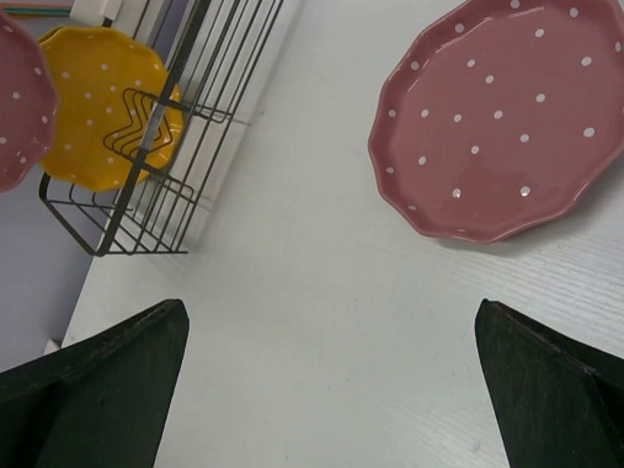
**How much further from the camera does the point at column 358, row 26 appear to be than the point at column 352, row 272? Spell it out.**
seven centimetres

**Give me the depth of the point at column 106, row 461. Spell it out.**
ten centimetres

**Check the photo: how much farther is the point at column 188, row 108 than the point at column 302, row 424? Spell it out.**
seventeen centimetres

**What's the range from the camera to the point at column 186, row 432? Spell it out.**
fifty centimetres

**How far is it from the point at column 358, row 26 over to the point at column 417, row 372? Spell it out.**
thirty-three centimetres

